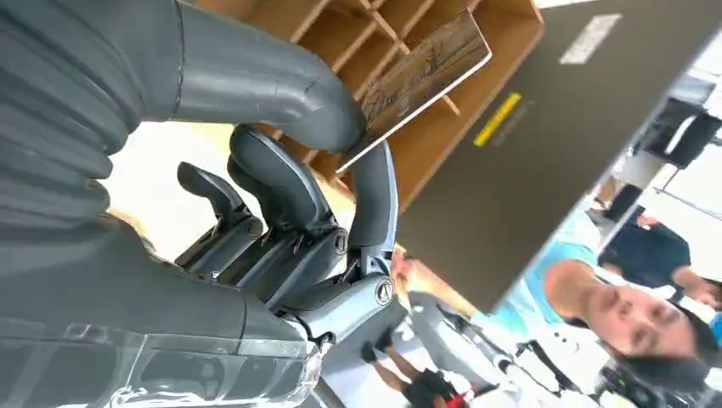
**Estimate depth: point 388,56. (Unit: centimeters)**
24.8 cm

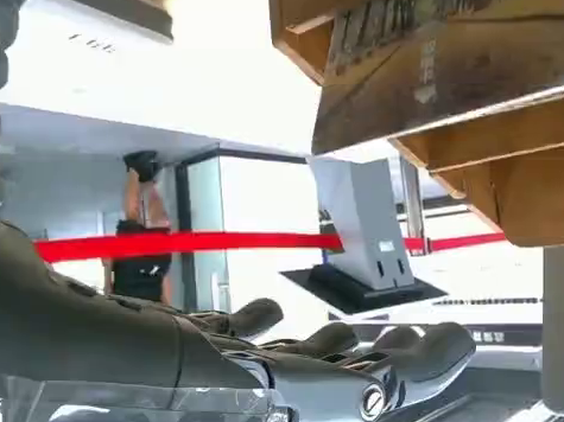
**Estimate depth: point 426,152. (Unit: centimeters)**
18.7 cm

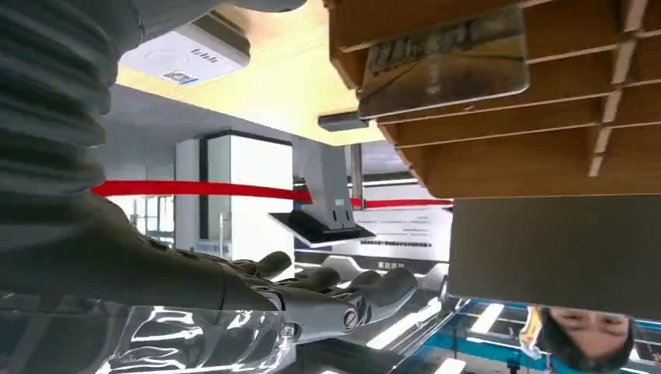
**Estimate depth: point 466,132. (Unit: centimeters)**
20.0 cm

